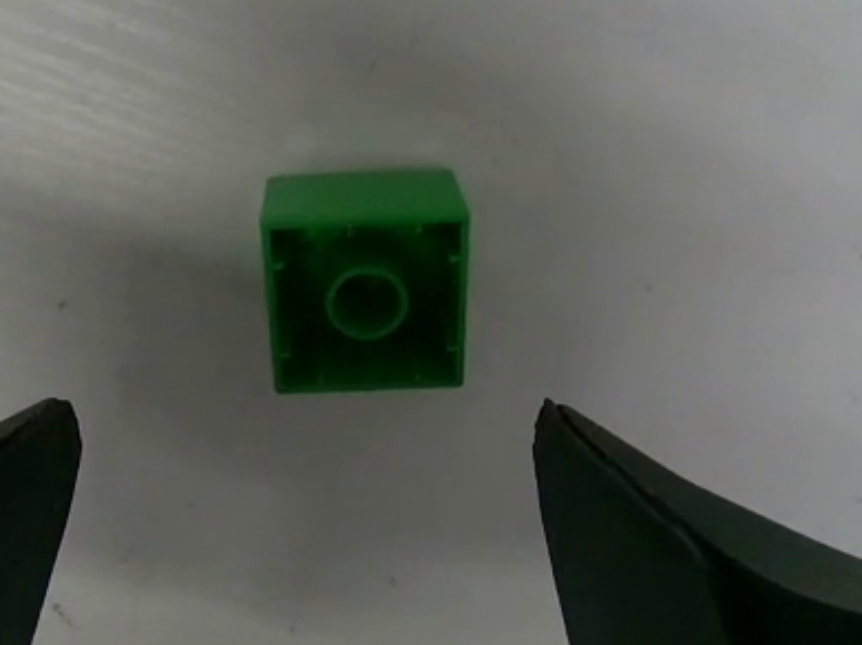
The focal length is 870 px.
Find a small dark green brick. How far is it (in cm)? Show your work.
Location: (365, 281)
Edge pixels: (363, 173), (371, 390)
Apparent span = sqrt((371 - 363)^2 + (390 - 173)^2) = 217 px
Physical span: about 3.6 cm
Depth = focal length * physical span / apparent span = 870 * 3.6 / 217 = 14.4 cm
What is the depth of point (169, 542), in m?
0.19
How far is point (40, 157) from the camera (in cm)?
14.8
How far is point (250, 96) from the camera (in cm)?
14.3
